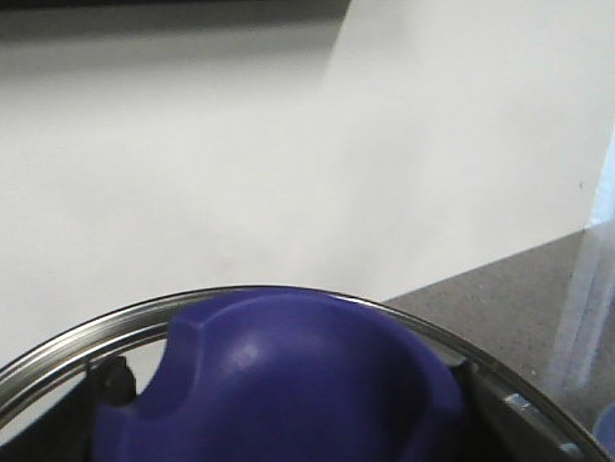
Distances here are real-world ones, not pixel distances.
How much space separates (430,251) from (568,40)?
23.9cm

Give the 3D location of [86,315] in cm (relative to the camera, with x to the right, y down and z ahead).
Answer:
(-15.5, 5.9, 42.8)

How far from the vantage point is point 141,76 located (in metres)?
0.382

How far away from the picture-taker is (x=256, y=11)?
0.410m

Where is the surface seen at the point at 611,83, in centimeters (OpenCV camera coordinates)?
(32.4, -15.8, 67.2)

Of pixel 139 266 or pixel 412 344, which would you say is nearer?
pixel 412 344

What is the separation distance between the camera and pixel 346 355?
0.116 metres

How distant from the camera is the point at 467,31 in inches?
20.64

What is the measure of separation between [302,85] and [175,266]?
16.4cm

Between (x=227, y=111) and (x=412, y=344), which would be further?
(x=227, y=111)

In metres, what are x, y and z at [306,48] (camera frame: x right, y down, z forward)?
(-0.001, -0.131, 0.442)

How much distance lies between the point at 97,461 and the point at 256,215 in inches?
15.51

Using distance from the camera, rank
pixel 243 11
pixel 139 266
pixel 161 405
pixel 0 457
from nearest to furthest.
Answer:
pixel 0 457
pixel 161 405
pixel 243 11
pixel 139 266

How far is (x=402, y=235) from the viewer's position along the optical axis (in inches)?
23.15

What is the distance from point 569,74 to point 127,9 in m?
0.451

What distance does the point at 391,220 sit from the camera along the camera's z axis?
1.870 ft

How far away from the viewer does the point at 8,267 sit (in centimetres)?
38.2

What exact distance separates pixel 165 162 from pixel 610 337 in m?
0.437

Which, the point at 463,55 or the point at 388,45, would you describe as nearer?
the point at 388,45

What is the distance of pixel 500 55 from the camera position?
1.830ft

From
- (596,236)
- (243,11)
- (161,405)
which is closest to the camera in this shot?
(161,405)

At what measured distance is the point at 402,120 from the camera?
52.3 centimetres

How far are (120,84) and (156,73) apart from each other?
2.4 cm
